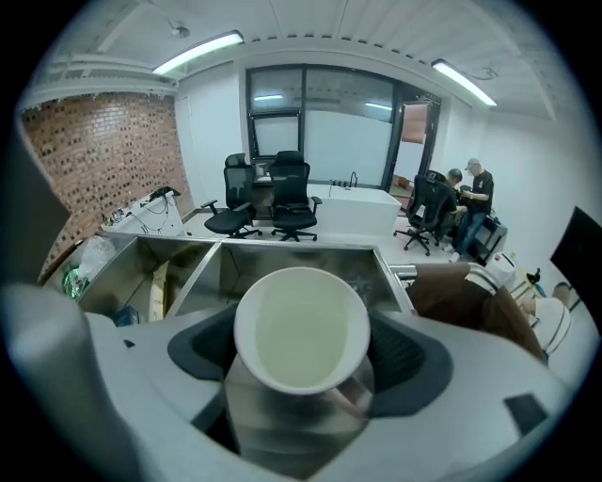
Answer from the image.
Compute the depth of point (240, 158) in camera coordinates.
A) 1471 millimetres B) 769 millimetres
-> A
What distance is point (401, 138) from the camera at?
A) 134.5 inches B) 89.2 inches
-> B
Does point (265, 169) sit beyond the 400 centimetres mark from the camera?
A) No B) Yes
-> A
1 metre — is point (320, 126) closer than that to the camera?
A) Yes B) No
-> B
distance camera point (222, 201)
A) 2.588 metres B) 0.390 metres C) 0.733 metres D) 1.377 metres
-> A
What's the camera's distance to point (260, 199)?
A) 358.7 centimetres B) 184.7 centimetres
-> B
